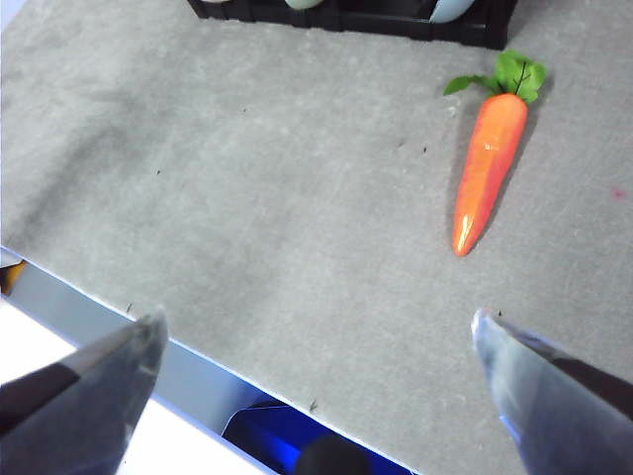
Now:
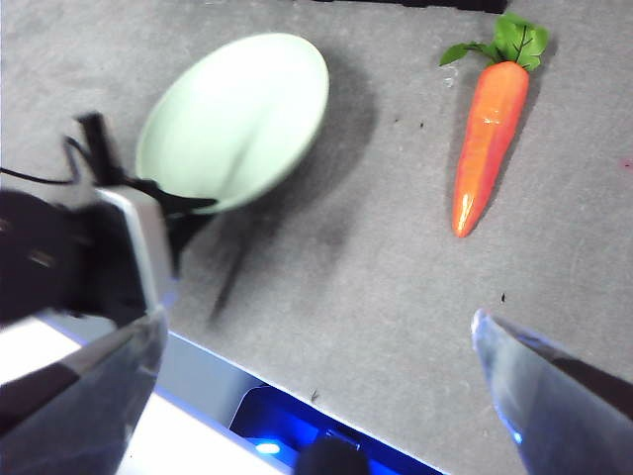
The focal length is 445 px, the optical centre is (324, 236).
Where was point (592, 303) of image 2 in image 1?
[585, 323]
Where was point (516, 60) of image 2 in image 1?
[516, 93]
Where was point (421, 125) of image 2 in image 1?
[424, 149]
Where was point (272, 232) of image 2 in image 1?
[277, 245]
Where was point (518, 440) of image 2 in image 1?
on the gripper
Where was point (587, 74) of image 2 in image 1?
[582, 109]
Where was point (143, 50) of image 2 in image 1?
[159, 69]
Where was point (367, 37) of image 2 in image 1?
[375, 66]
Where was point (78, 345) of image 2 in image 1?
[76, 347]
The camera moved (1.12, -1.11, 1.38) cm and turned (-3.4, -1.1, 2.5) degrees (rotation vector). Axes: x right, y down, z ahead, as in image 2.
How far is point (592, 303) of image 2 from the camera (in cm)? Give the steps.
Match in image 1: (585, 323)
Lens distortion: small
Corrected for the turn = (585, 323) rotated by (3.4, 1.1, -2.5) degrees = (597, 285)
Disparity in y = 285 - 303 = -18 px
Pixels from centre = 285 - 236 = 49 px
Depth = (focal length * move down - pixels from centre * move ahead) / disparity = (445 * (-1.11) - 49 * 1.38) / (-18) = (-493.95 - 67.62) / (-18) = -561.57 / (-18) = 31.2 cm
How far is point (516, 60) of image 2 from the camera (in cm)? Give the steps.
Match in image 1: (516, 93)
Lens distortion: small
Corrected for the turn = (516, 93) rotated by (3.4, 1.1, -2.5) degrees = (523, 53)
Disparity in x = 523 - 516 = 7 px, too small to triangulate
Depth: about 35.9 cm
